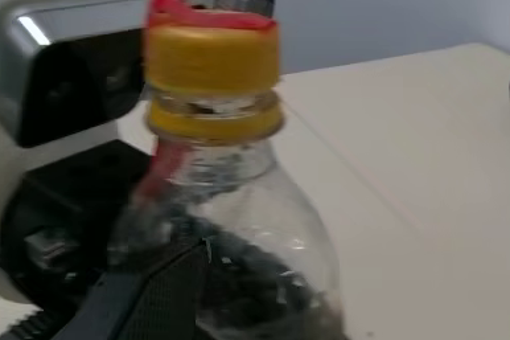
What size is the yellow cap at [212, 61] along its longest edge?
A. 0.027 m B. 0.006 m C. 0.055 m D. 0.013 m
A
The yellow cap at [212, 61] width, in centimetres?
1.3 cm.
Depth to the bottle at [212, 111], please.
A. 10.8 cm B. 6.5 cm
A
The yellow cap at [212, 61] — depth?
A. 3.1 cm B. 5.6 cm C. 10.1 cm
C
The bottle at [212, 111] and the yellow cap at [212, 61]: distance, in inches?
0.4 in.
